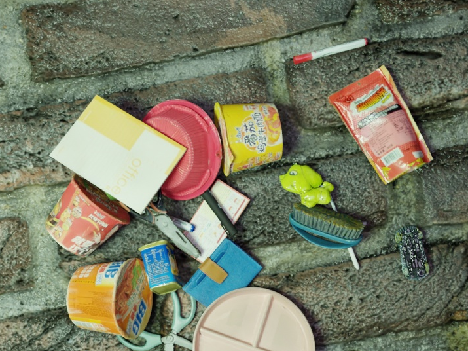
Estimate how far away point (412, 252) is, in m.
1.138
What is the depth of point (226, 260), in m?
1.139
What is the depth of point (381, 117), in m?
1.111
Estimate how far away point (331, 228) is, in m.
1.120
